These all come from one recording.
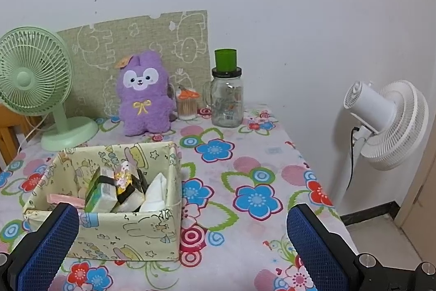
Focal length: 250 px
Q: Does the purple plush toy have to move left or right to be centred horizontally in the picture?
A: right
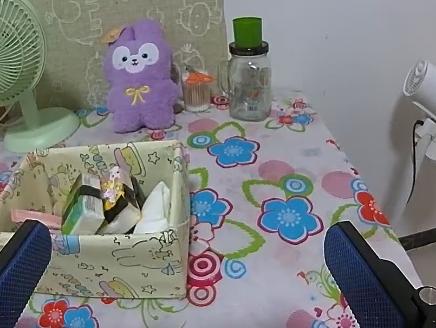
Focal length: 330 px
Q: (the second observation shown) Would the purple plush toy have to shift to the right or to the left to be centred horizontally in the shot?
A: right
